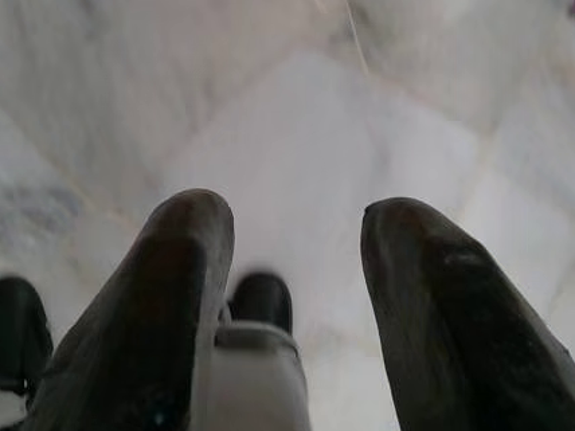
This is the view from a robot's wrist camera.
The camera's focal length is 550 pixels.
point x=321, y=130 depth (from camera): 64.7 centimetres
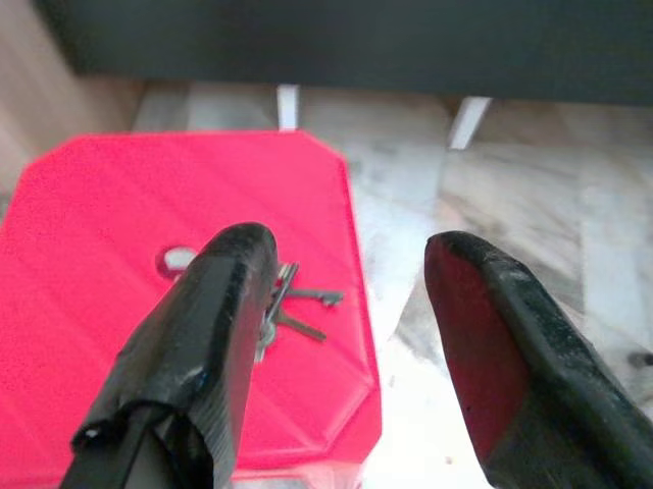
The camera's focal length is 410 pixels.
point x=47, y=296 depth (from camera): 26.6 centimetres
